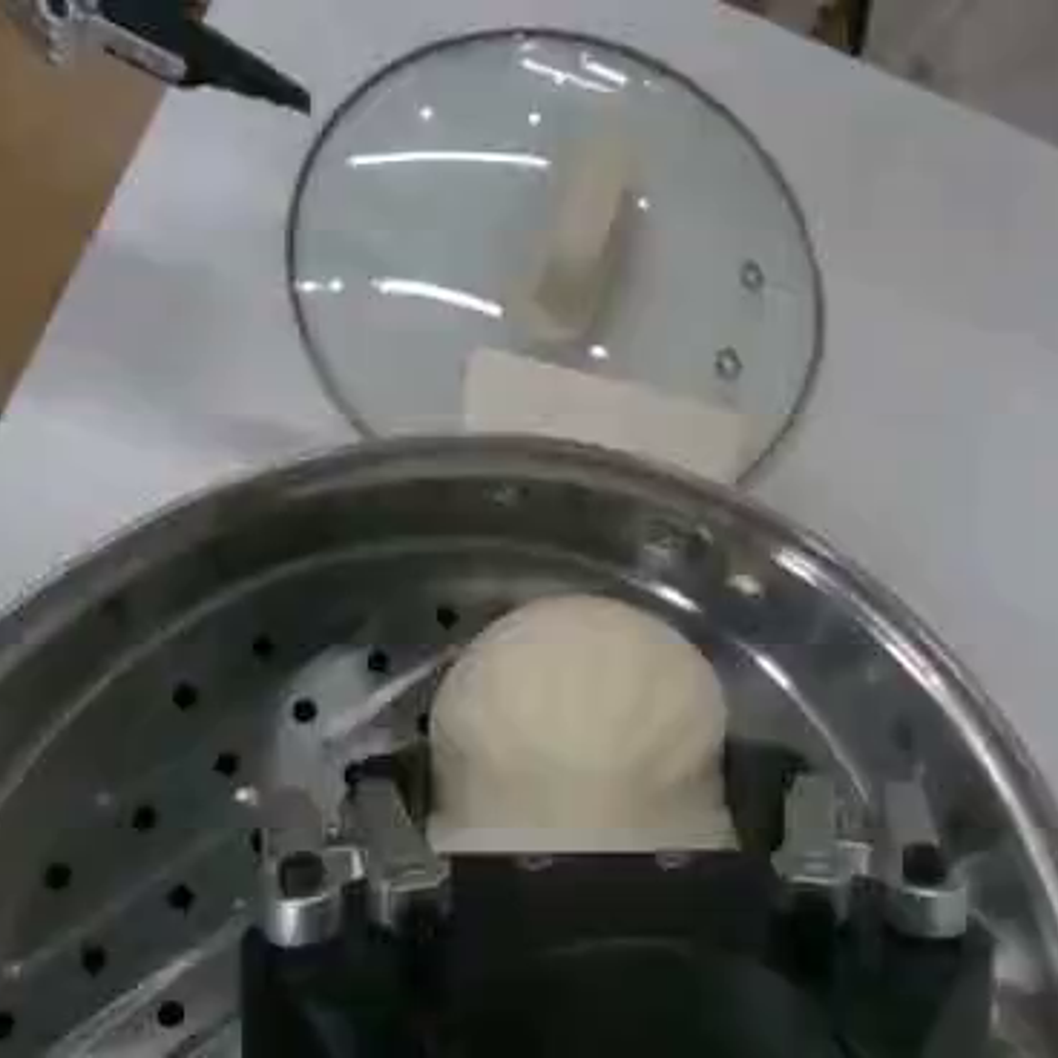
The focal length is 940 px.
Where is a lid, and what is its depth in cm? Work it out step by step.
Pixel: (513, 196)
Edges: (293, 217), (814, 265)
Span in the image = sqrt((814 - 293)^2 + (265 - 217)^2) = 523 px
Real span ≈ 27.4 cm
Distance = focal length * real span / span in the image = 940 * 27.4 / 523 = 49.2 cm
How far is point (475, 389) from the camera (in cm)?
25.0
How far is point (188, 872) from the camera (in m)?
0.245
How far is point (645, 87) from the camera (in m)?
0.509
